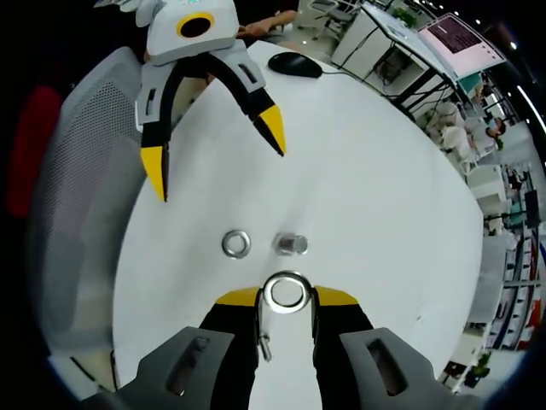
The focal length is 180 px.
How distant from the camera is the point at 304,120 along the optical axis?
10.57 inches

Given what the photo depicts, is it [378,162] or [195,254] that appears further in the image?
[378,162]

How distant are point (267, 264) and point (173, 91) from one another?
220 mm

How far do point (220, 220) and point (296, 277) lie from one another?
13.0 centimetres

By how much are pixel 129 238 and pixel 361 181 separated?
362 mm

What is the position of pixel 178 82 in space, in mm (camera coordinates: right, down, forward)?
(-95, -120, 120)

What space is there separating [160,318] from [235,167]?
0.777 ft

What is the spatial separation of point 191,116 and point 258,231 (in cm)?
20.3

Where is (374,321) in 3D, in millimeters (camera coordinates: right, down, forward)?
(166, 196, 240)

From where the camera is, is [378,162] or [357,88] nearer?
[378,162]

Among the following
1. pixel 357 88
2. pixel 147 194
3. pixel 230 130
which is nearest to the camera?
pixel 147 194

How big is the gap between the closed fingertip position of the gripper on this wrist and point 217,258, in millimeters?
116

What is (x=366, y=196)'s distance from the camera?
0.269 meters

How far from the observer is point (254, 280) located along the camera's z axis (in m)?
0.214

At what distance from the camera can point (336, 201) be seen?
255 mm

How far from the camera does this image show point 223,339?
0.051 metres

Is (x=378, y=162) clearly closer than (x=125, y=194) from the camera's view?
No

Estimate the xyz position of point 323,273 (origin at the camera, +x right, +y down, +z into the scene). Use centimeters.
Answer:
(6.1, 8.9, 23.4)

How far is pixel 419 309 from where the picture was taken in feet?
0.879

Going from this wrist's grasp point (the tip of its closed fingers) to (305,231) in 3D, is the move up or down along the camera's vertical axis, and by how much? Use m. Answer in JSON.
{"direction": "up", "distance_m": 0.033}

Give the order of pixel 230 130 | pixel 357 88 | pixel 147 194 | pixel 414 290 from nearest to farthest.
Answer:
pixel 147 194, pixel 230 130, pixel 414 290, pixel 357 88

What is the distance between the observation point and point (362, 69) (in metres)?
1.271

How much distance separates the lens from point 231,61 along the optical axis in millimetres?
121

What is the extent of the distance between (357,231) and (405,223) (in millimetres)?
123

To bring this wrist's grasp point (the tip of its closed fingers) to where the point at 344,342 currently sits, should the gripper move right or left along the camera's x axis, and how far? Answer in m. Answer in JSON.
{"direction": "right", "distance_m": 0.019}

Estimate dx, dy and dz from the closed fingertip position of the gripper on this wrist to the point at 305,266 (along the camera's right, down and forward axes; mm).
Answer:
(31, 15, 105)

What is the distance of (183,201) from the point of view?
0.211m
